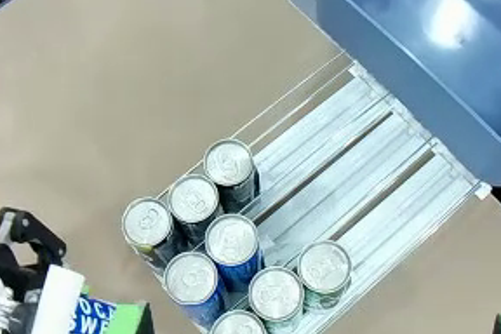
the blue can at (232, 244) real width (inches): 1.8
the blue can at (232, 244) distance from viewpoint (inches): 23.1
